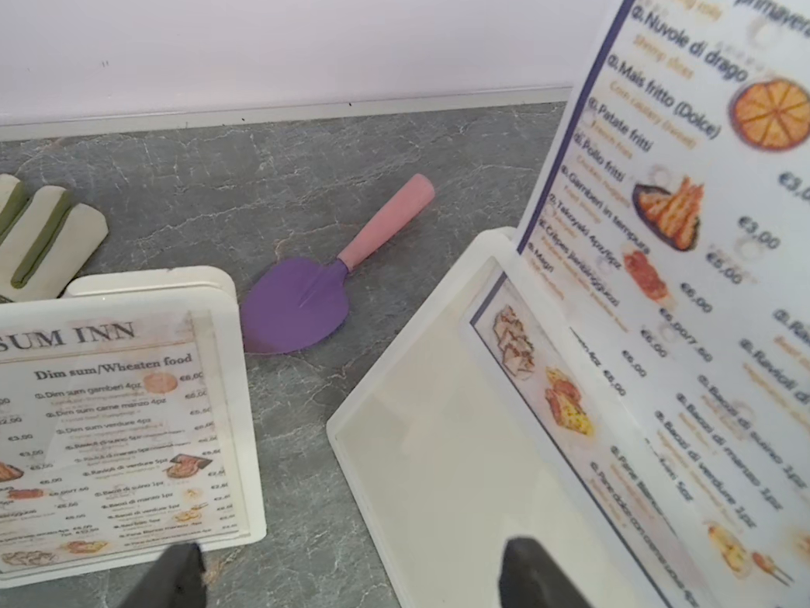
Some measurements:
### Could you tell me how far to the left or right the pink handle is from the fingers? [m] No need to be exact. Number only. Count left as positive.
-0.06

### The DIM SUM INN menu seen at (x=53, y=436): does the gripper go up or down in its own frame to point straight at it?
down

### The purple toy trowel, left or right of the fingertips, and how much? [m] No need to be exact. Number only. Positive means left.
0.04

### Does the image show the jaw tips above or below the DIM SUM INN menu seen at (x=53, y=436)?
Below

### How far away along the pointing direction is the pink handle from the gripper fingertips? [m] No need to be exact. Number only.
0.37

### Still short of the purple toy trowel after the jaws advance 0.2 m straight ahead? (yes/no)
Yes

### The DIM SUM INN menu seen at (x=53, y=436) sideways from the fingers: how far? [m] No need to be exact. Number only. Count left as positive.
0.13

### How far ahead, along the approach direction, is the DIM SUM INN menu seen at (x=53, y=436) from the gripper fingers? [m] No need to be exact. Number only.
0.11

